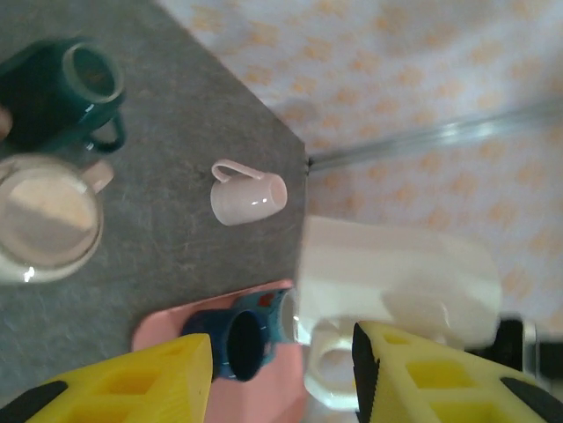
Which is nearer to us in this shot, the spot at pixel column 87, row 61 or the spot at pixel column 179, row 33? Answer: spot at pixel column 87, row 61
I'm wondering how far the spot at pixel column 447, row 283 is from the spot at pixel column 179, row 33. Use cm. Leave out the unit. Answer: 53.5
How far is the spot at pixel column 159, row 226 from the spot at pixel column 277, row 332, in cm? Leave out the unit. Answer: 21.6
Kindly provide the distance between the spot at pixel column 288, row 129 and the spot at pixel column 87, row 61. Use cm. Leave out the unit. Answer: 57.9
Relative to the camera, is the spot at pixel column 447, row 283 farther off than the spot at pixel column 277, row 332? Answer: No.
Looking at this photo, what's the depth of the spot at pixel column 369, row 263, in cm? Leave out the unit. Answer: 18.9
